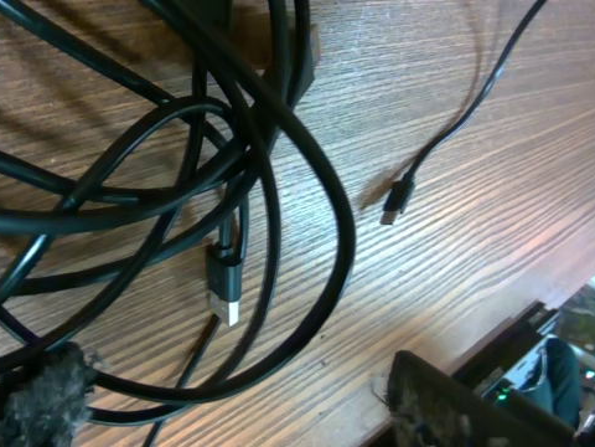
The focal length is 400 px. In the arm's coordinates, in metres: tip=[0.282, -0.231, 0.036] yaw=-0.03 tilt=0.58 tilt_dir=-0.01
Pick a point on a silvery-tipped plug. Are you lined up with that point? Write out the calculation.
Silvery-tipped plug: pixel (226, 288)
Going straight down, the gripper lands at: (156, 270)
Error right in the picture ≈ 0.021 m
Error up in the picture ≈ -0.008 m
Picture right, in the arm's axes = (cos(yaw), sin(yaw)) = (cos(-0.03), sin(-0.03)) = (1.000, -0.030)
Picture up, in the arm's axes = (-sin(yaw), cos(yaw)) = (0.030, 1.000)
Move = error right × picture right + error up × picture up = 0.021 × (1.000, -0.030) + (-0.008) × (0.030, 1.000) = (0.021, -0.009) m
New position = tip + move = (0.282, -0.231) + (0.021, -0.009) = (0.303, -0.240) m
Length of the move = √(0.021² + (-0.009)²) = 0.023 m
Lined up (within 0.02 m)? 0.023 ≥ 0.02, so no
